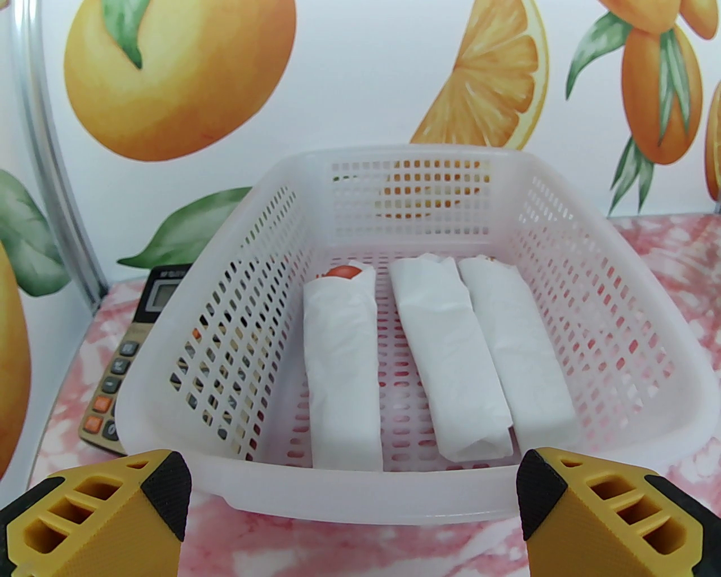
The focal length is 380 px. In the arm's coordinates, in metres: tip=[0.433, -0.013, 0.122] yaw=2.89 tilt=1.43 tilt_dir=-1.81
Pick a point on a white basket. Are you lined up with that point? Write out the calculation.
White basket: at (216, 389)
Going straight down, the gripper lands at: (345, 510)
Error right in the image ≈ -0.074 m
Error up in the image ≈ 0.086 m
Image right, in the arm's axes = (cos(yaw), sin(yaw)) = (cos(2.89), sin(2.89)) = (-0.969, 0.249)
Image up, in the arm's axes = (-sin(yaw), cos(yaw)) = (-0.249, -0.969)
Move = error right × image right + error up × image up = -0.074 × (-0.969, 0.249) + 0.086 × (-0.249, -0.969) = (0.050, -0.102) m
New position = tip + move = (0.433, -0.013) + (0.050, -0.102) = (0.483, -0.115) m
Length of the move = √(0.050² + (-0.102)²) = 0.114 m
Lined up (within 0.02 m)? 0.114 ≥ 0.02, so no
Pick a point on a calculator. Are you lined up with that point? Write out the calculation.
Calculator: at (96, 429)
Going straight down, the gripper lands at: (345, 510)
Error right in the image ≈ -0.188 m
Error up in the image ≈ 0.076 m
Image right, in the arm's axes = (cos(yaw), sin(yaw)) = (cos(2.89), sin(2.89)) = (-0.969, 0.249)
Image up, in the arm's axes = (-sin(yaw), cos(yaw)) = (-0.249, -0.969)
Move = error right × image right + error up × image up = -0.188 × (-0.969, 0.249) + 0.076 × (-0.249, -0.969) = (0.163, -0.120) m
New position = tip + move = (0.433, -0.013) + (0.163, -0.120) = (0.596, -0.133) m
Length of the move = √(0.163² + (-0.120)²) = 0.202 m
Lined up (within 0.02 m)? 0.202 ≥ 0.02, so no
